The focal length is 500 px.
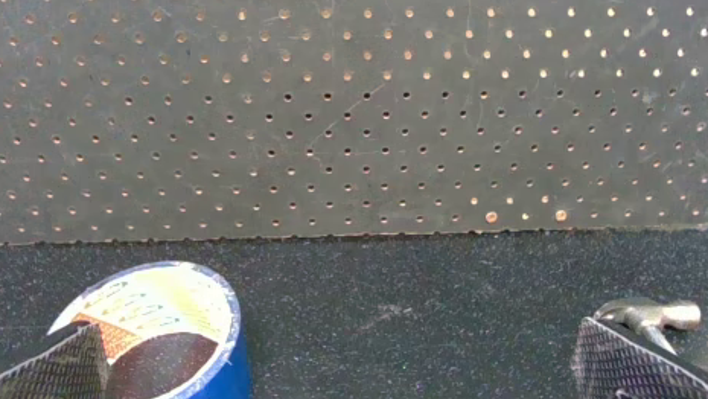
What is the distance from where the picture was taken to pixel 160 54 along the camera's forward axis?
30.5 centimetres

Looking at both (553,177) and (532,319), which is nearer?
(532,319)

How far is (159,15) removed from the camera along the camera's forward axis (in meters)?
0.296

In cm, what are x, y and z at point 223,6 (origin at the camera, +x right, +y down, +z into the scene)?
(-8.0, -11.7, 29.5)

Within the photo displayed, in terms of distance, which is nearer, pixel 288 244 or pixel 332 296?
pixel 332 296

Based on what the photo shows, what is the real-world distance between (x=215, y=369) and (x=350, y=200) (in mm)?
163

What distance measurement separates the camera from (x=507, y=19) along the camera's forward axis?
30.6cm

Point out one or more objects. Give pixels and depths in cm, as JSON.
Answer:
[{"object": "tape roll", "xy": [154, 338], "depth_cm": 28.8}]

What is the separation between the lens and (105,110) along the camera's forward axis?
31.8cm

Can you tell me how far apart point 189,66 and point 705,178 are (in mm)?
368

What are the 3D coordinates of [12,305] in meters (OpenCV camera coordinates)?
(-0.214, 0.066, 0.309)

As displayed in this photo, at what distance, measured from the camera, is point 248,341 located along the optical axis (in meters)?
0.288

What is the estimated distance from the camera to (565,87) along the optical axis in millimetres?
327

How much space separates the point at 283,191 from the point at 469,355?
6.32 inches

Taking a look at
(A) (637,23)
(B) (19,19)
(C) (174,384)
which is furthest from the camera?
(A) (637,23)

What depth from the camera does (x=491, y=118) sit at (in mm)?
333

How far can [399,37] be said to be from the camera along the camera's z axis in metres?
0.307

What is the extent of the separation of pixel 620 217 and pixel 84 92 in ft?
1.257
